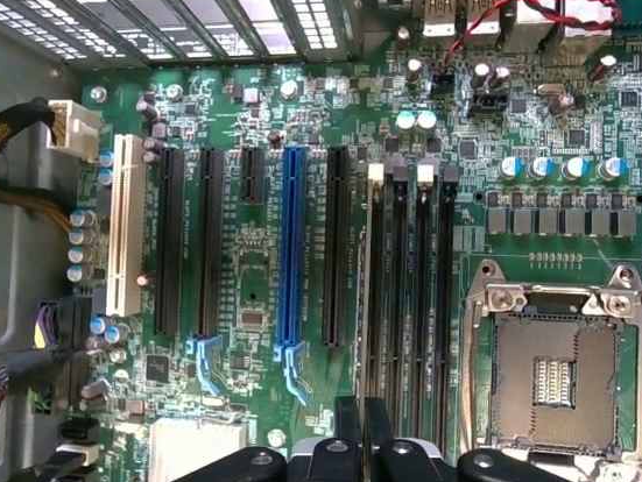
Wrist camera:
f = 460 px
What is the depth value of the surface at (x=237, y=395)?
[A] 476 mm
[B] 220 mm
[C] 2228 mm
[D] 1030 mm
B

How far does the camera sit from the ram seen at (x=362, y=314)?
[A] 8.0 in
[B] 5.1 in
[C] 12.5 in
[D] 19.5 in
A

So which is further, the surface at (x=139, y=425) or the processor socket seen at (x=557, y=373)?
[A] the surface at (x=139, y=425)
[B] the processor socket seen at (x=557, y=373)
A

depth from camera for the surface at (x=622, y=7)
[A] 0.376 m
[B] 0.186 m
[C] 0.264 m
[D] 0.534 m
B

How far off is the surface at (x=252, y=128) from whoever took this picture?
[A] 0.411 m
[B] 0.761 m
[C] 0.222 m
C

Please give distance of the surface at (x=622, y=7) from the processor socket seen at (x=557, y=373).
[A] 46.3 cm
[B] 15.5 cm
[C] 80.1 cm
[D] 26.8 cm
B

